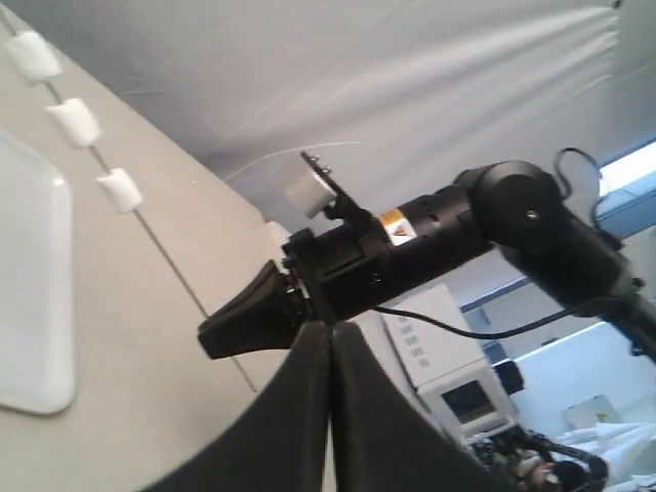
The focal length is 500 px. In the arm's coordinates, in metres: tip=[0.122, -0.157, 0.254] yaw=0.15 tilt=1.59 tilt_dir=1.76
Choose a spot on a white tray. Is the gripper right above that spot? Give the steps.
White tray: pixel (37, 368)
Spot straight below the gripper: left of the picture
Error right in the picture ≈ 0.025 m
Error up in the picture ≈ 0.218 m
Picture right, in the arm's axes = (cos(yaw), sin(yaw)) = (cos(0.15), sin(0.15)) = (0.989, 0.149)
Picture up, in the arm's axes = (-sin(yaw), cos(yaw)) = (-0.149, 0.989)
Move = error right * picture right + error up * picture up = 0.025 * (0.989, 0.149) + 0.218 * (-0.149, 0.989) = (-0.008, 0.219) m
Target = tip + move = (0.122, -0.157) + (-0.008, 0.219) = (0.114, 0.062) m
Length of the move = sqrt((-0.008)^2 + 0.219^2) = 0.219 m
Lined up (within 0.02 m)? 0.219 >= 0.02, so no
